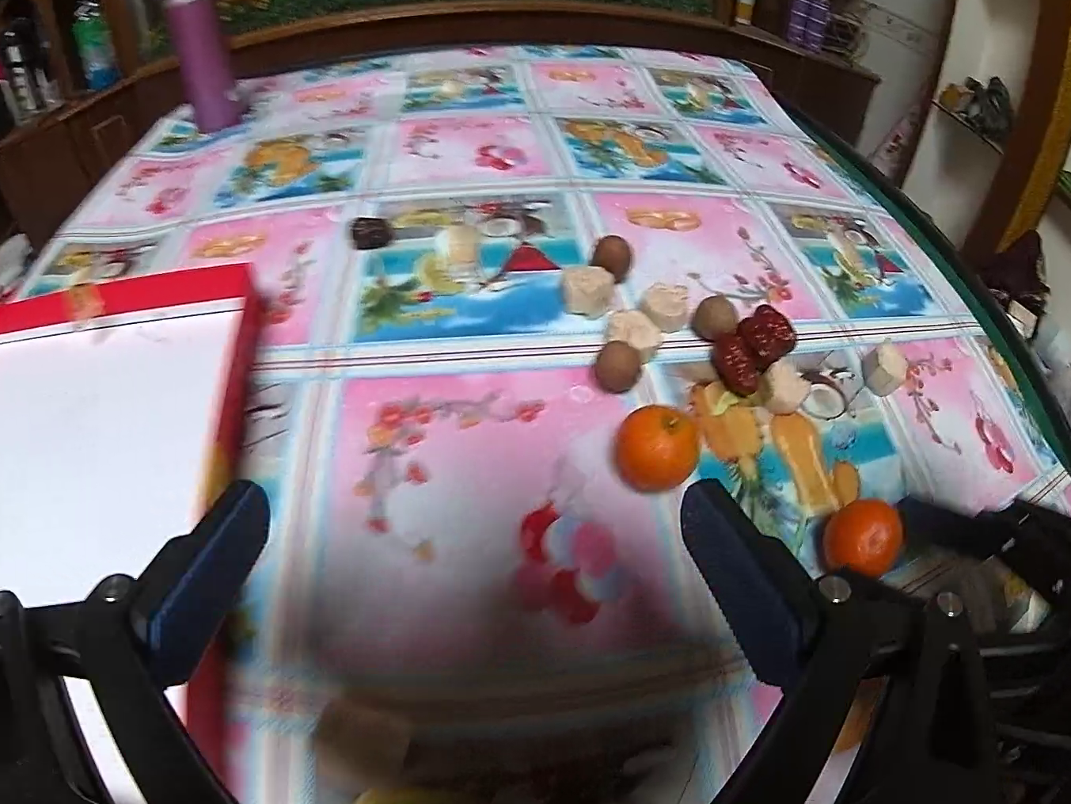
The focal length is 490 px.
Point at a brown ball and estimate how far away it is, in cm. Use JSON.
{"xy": [617, 370], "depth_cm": 19.4}
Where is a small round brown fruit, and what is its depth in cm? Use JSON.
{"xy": [714, 320], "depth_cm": 21.2}
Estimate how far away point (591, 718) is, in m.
0.116
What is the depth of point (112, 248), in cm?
30.3
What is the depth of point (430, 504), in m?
0.173
